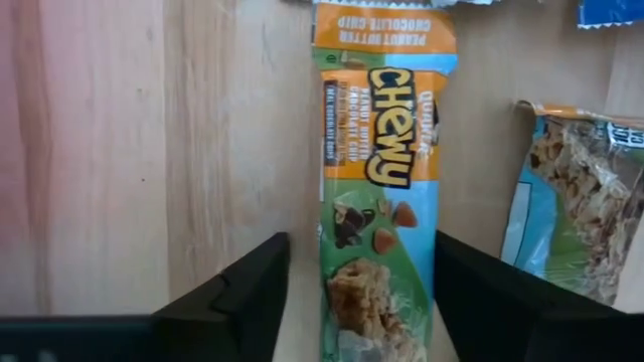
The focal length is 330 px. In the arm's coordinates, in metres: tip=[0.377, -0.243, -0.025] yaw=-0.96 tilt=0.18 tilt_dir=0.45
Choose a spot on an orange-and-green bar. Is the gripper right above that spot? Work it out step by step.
Orange-and-green bar: pixel (382, 201)
Going straight down, the gripper lands at: (354, 241)
Error right in the image ≈ 0.003 m
Error up in the image ≈ 0.020 m
Image right, in the arm's axes = (cos(yaw), sin(yaw)) = (cos(-0.96), sin(-0.96)) = (0.574, -0.819)
Image up, in the arm's axes = (-sin(yaw), cos(yaw)) = (0.819, 0.574)
Move = error right · image right + error up · image up = 0.003 · (0.574, -0.819) + 0.020 · (0.819, 0.574) = (0.018, 0.009) m
New position = tip + move = (0.377, -0.243) + (0.018, 0.009) = (0.395, -0.234) m
Length of the move = √(0.018² + 0.009²) = 0.02012 m
Lined up (within 0.02 m)? 0.02012 ≥ 0.02, so no
